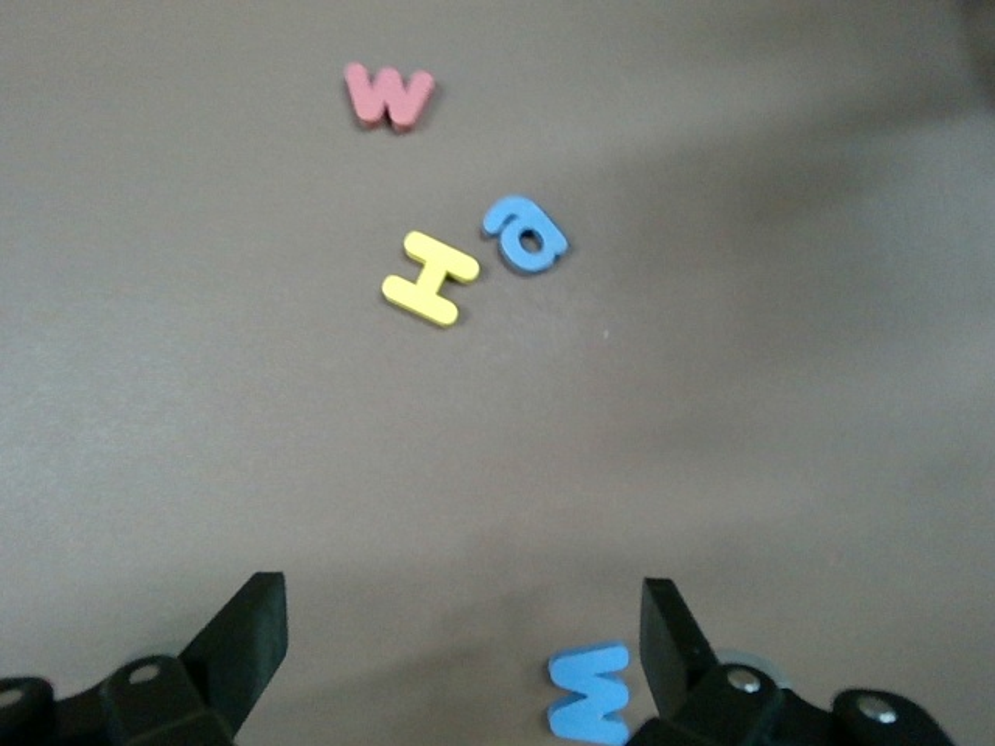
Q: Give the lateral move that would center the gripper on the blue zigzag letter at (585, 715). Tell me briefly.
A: Something like 43 mm right.
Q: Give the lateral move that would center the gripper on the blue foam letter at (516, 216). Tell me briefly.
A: Something like 16 mm right.
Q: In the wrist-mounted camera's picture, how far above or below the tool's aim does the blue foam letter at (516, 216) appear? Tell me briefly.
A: 122 mm up relative to the gripper axis.
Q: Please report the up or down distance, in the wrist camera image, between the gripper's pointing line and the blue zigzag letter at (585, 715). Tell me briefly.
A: Roughly 76 mm down.
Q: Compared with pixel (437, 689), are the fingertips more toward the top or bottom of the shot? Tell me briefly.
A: The fingertips are nearer the top of the shot than pixel (437, 689).
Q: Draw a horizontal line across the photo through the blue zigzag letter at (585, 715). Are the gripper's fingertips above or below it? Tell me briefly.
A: The gripper's fingertips appear above the blue zigzag letter at (585, 715) in the photo.
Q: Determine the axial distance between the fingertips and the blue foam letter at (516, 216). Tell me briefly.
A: Something like 96 mm.
